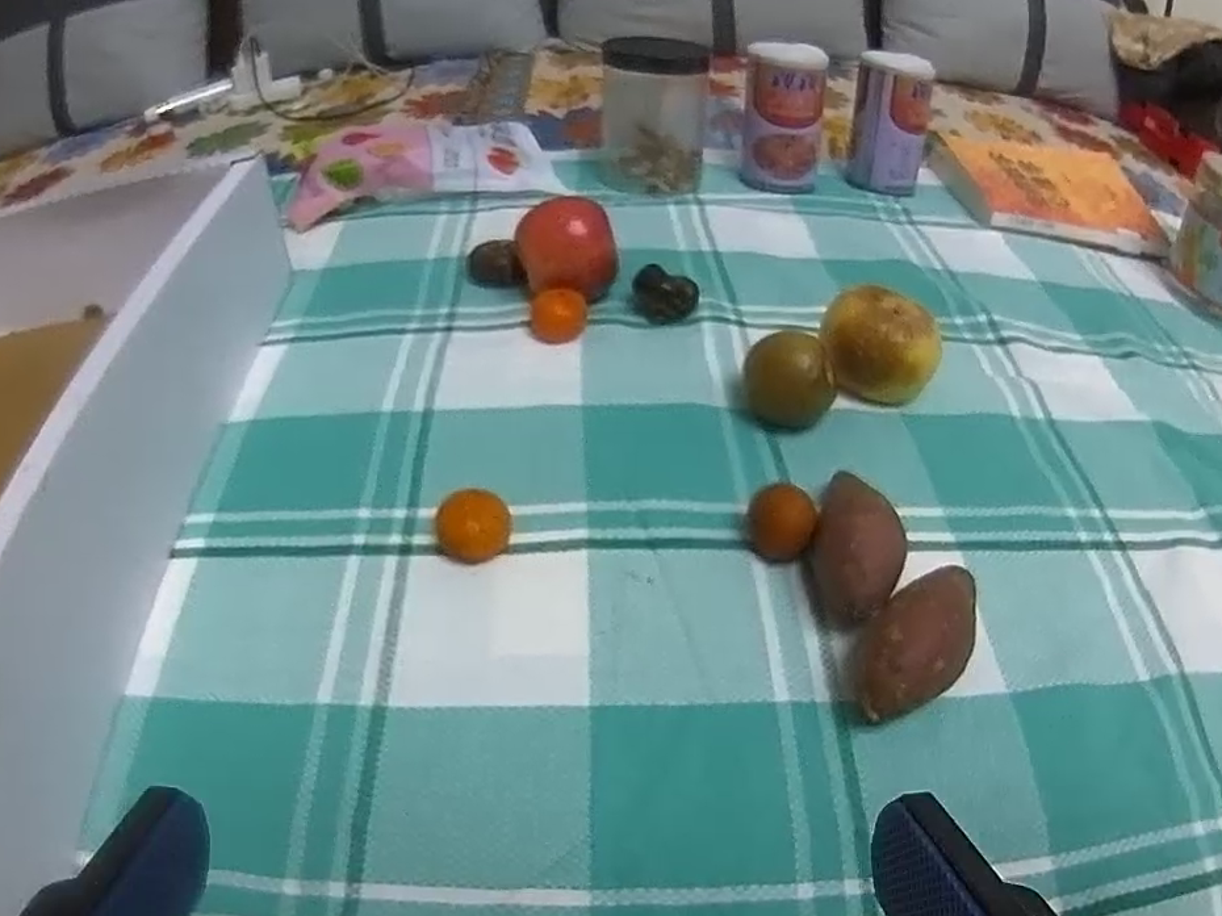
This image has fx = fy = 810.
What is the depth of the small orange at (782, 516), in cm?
33.4
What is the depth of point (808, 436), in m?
0.39
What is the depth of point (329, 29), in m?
1.13
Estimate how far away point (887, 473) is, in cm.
36.7
